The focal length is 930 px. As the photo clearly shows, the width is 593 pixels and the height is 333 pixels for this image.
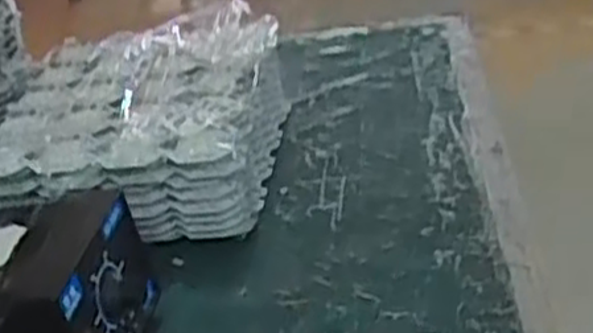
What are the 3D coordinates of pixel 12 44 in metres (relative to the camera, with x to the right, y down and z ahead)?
(-0.233, -0.099, 0.766)

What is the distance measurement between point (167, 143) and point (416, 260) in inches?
7.17

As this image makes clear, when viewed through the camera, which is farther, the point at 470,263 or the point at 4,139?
the point at 4,139

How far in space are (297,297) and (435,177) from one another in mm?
172

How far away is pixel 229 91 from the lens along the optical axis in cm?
65.9

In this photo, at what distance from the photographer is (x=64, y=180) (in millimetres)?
614

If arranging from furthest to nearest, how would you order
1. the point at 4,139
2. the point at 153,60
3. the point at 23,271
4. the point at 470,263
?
the point at 153,60, the point at 4,139, the point at 470,263, the point at 23,271

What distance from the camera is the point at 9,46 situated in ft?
2.515

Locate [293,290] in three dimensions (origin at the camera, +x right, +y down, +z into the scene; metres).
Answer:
(-0.002, 0.079, 0.584)

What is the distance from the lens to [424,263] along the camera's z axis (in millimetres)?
593

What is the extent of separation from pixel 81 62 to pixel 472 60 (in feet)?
1.182

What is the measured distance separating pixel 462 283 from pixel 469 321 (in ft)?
0.125

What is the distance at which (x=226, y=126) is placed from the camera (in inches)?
24.76

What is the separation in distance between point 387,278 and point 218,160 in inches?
5.32

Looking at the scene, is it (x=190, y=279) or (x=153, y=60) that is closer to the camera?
(x=190, y=279)

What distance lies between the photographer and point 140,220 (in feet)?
2.092

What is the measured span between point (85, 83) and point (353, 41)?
1.059 ft

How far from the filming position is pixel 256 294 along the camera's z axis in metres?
0.585

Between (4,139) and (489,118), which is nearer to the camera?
(4,139)

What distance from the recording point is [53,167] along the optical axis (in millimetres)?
616

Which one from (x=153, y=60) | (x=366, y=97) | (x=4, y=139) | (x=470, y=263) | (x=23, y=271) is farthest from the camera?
(x=366, y=97)

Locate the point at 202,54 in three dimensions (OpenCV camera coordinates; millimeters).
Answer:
(-73, -86, 732)

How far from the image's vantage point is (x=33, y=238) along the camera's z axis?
50.3cm
